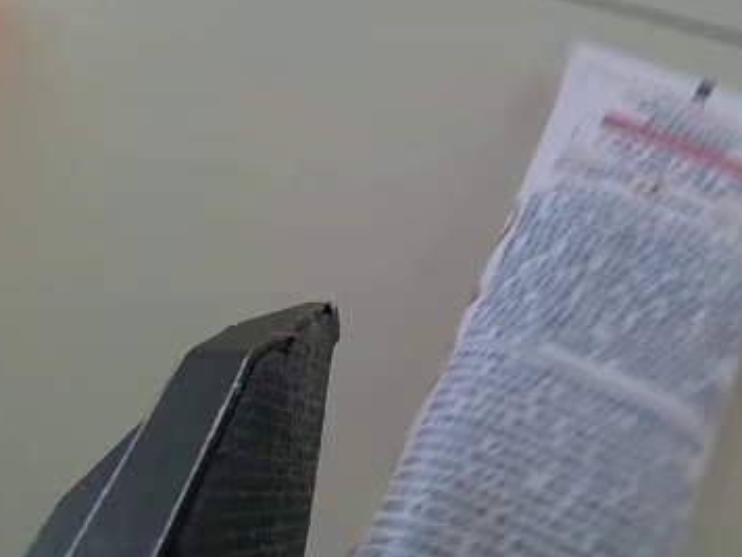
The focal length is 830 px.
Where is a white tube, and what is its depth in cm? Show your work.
Position in the image: (597, 437)
Edge pixels: (422, 410), (686, 525)
Size in the image = √((686 − 422)² + (525 − 410)²) = 288 px
Actual size ≈ 4.6 cm
Depth = focal length × actual size / size in the image = 830 × 4.6 / 288 = 13.3 cm
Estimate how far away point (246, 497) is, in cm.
7.0
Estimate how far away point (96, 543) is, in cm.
5.8
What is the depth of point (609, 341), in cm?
14.6
